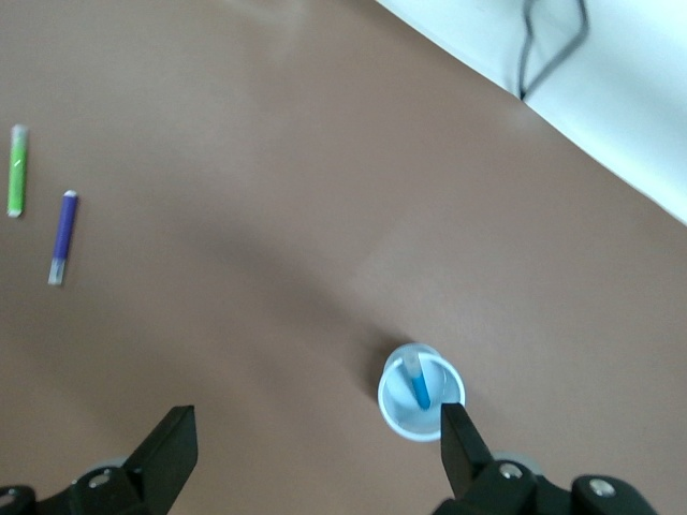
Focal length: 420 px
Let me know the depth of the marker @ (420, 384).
49.8 cm

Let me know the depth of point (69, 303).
58.0 cm

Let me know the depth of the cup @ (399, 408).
49.6 cm

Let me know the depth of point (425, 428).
44.2 cm

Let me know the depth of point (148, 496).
11.3 cm

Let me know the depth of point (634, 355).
50.2 cm

